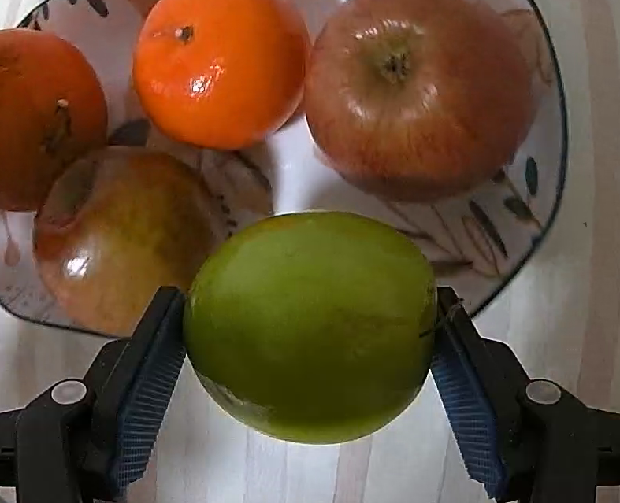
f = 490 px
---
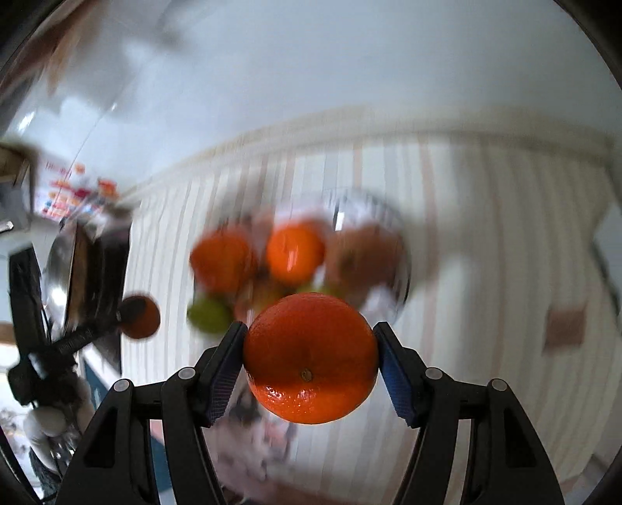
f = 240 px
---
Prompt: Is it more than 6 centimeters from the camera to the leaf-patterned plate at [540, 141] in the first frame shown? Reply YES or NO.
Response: YES

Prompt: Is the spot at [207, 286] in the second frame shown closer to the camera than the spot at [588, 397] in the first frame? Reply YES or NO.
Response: NO

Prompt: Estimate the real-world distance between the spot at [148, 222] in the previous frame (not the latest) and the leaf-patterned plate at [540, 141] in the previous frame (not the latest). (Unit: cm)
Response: 11.8

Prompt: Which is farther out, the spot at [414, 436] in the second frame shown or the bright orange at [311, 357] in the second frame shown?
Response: spot at [414, 436] in the second frame shown

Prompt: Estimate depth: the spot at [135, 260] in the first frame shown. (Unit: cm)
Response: 13.5

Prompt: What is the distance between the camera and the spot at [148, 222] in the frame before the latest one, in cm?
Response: 13.5

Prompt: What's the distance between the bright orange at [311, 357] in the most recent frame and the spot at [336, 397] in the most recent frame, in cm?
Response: 2.0

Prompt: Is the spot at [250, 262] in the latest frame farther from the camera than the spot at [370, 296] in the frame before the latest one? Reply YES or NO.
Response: YES

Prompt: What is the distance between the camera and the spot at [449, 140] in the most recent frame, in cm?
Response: 21.5

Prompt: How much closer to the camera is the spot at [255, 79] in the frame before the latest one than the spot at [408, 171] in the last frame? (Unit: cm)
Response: 9.2

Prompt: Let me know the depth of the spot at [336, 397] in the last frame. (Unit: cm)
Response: 8.3

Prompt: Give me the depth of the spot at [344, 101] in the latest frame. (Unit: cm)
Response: 22.2

